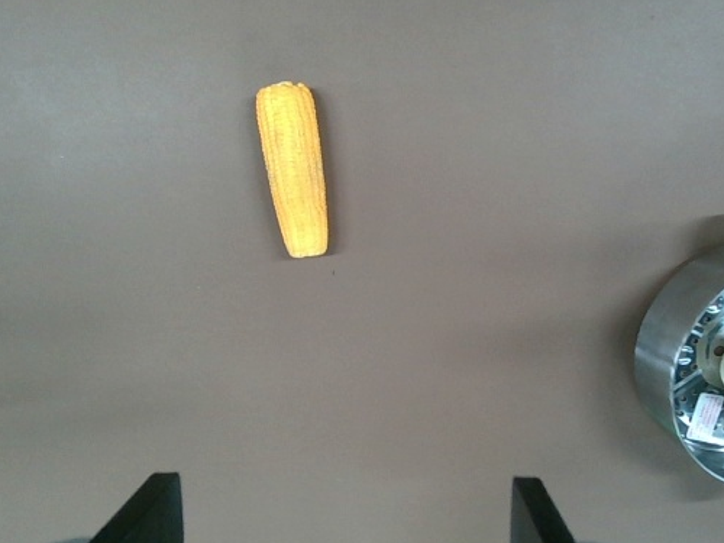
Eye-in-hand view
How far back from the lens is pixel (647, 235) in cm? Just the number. 55.0
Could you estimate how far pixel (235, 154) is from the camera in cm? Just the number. 53.8
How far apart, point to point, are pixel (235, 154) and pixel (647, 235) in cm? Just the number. 41.4
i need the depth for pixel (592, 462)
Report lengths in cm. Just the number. 60.4
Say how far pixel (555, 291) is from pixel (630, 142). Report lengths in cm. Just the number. 16.2
